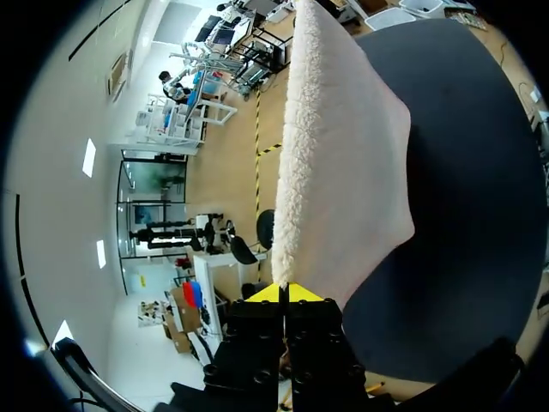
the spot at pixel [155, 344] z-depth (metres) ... 1.8
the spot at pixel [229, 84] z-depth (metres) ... 2.3
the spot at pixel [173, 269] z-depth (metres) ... 4.0
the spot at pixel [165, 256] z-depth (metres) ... 3.9
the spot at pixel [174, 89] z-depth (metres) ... 1.5
